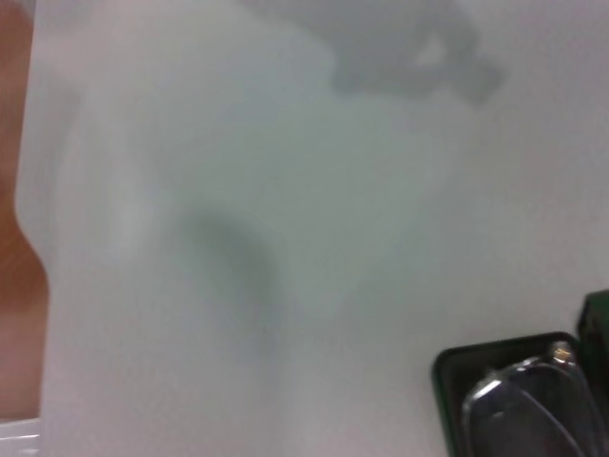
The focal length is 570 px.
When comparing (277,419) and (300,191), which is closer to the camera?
(277,419)

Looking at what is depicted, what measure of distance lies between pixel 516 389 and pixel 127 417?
0.562 feet

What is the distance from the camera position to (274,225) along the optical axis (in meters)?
0.29

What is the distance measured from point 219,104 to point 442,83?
0.408 feet

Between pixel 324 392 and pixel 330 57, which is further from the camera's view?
pixel 330 57

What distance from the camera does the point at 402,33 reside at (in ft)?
1.10

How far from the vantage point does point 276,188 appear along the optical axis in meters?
0.30

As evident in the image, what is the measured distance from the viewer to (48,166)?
1.036 ft

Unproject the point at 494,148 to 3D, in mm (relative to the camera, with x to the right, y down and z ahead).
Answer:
(95, -43, 299)

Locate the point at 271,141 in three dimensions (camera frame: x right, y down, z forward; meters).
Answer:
(-0.021, -0.049, 0.315)

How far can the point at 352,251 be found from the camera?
0.29 meters

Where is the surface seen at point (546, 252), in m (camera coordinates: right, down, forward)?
(0.113, 0.010, 0.278)

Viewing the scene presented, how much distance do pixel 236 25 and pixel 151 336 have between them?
0.627 ft

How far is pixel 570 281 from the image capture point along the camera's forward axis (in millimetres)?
272

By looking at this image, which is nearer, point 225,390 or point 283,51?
point 225,390

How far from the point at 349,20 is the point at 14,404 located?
26.9 cm

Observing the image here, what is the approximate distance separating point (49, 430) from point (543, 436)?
0.21 metres

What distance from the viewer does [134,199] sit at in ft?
1.00

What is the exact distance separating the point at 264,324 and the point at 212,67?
15.7 cm

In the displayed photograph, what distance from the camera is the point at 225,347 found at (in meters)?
0.27

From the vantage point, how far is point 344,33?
0.34m
